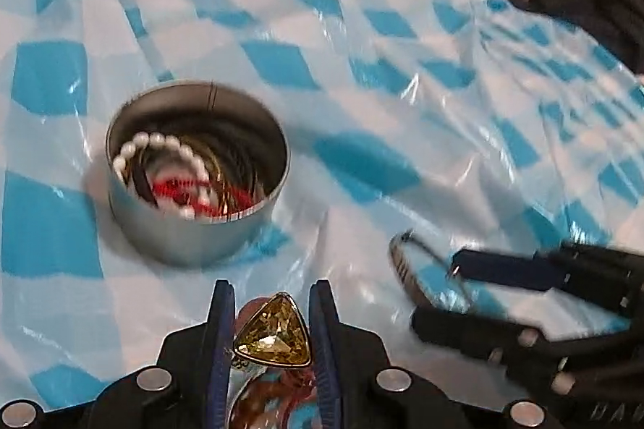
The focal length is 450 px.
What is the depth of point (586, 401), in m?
0.100
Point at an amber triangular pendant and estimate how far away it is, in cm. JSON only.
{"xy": [276, 339], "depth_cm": 12.2}
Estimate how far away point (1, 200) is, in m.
0.194
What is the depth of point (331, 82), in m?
0.357
